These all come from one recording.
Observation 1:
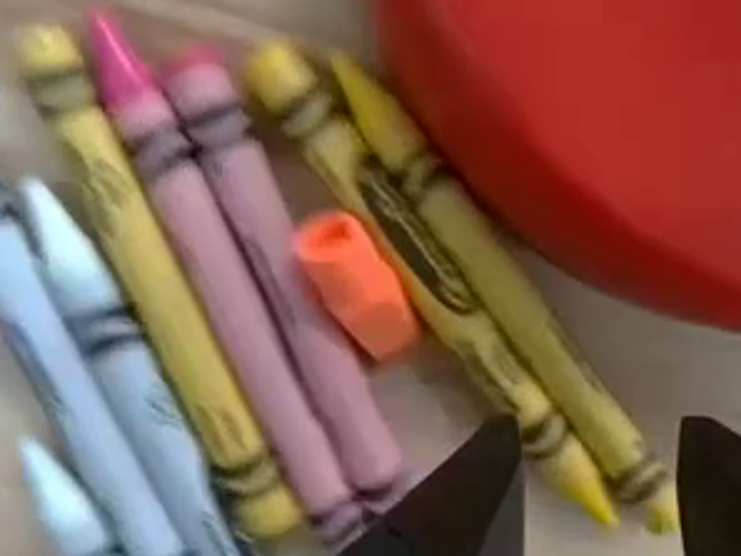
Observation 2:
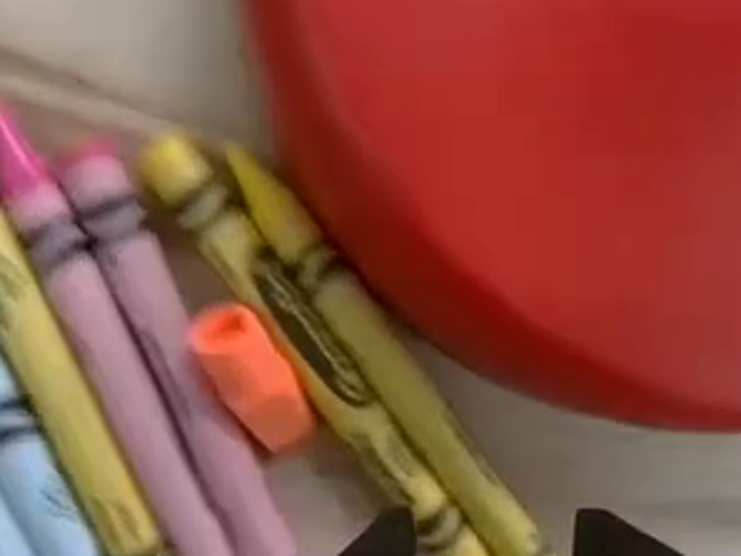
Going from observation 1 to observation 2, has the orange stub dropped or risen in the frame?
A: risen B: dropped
B
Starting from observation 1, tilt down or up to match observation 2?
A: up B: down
A
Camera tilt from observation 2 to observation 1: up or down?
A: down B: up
A
